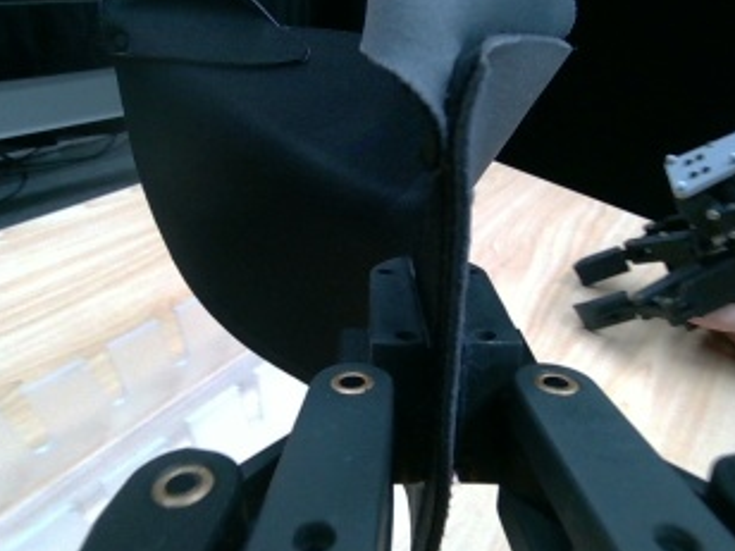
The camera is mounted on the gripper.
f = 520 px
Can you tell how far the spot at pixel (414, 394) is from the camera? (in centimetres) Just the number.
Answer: 7.9
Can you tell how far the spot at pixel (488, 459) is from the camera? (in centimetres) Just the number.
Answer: 8.0
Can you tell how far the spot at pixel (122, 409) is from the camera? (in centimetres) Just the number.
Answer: 27.6
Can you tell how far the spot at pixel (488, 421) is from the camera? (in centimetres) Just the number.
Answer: 7.9
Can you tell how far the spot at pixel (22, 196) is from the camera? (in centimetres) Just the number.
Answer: 163.3
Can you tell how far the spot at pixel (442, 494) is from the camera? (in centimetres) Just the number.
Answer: 7.7
